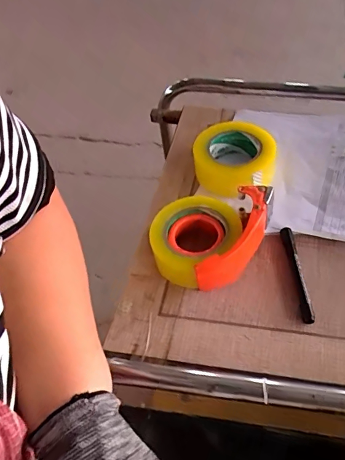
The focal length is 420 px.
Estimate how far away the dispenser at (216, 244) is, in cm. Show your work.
Edge pixels: (148, 234), (265, 234)
Actual size across the view: about 15.6 cm
Size in the image = 265 - 148 = 117 px
Depth = focal length * actual size / size in the image = 420 * 15.6 / 117 = 56.0 cm
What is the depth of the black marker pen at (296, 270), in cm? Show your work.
Edge pixels: (285, 227), (309, 324)
Actual size across the view: about 12.8 cm
Size in the image = sqrt((309 - 285)^2 + (324 - 227)^2) = 100 px
Depth = focal length * actual size / size in the image = 420 * 12.8 / 100 = 53.8 cm
